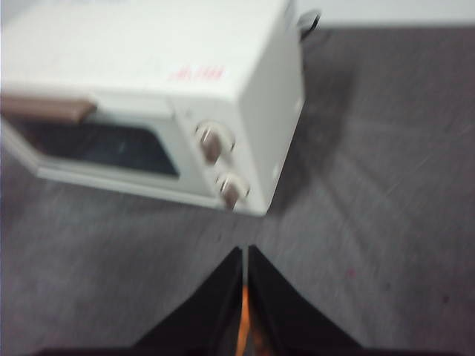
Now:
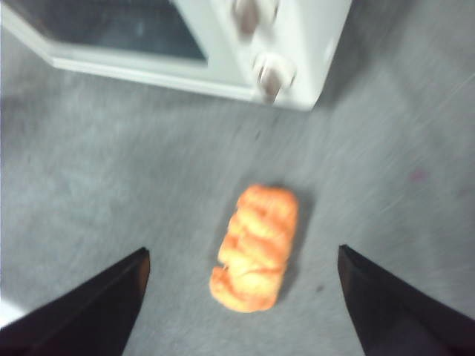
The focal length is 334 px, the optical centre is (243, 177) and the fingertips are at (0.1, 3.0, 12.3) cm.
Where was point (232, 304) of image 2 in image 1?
out of view
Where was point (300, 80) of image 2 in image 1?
[253, 192]
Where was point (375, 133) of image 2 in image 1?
[316, 236]
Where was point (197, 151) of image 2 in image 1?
[164, 252]
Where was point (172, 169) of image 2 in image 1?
[139, 268]
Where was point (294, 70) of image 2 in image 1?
[248, 185]
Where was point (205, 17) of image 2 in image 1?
[179, 145]
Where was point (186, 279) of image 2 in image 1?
out of view
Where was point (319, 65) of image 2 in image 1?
[268, 182]
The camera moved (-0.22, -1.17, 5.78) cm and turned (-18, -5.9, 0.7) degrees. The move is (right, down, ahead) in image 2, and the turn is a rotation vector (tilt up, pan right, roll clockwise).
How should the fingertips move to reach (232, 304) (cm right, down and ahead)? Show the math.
Match in image 1: out of view, so can't triangulate
Depth ≈ 26.5 cm
Right of the camera = (x - centre x) × depth / focal length = (232 - 243) × 26.5 / 334 = -0.9 cm
Down from the camera = (y - centre y) × depth / focal length = (304 - 177) × 26.5 / 334 = 10.1 cm
Offset = (right, down, depth) - fingertips = (-0.9, 10.1, 26.5) - (0.1, 3.0, 12.3) = (-1.0, 7.1, 14.2) cm
Between the fingers? no
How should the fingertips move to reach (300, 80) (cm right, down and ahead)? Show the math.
Match in image 1: (253, 192)
Lens distortion: small, but the parallax is too slight for a reliable depth
Depth ≈ 28.1 cm
Right of the camera = (x - centre x) × depth / focal length = (300 - 243) × 28.1 / 334 = 4.8 cm
Down from the camera = (y - centre y) × depth / focal length = (80 - 177) × 28.1 / 334 = -8.2 cm
Offset = (right, down, depth) - fingertips = (4.8, -8.2, 28.1) - (0.1, 3.0, 12.3) = (4.7, -11.2, 15.8) cm
Between the fingers? no
